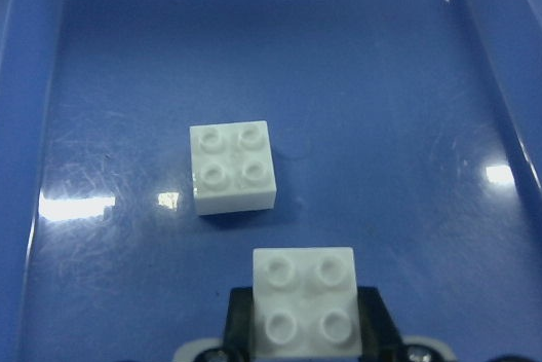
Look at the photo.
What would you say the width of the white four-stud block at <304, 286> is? about 32 mm
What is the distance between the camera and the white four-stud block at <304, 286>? about 148 mm
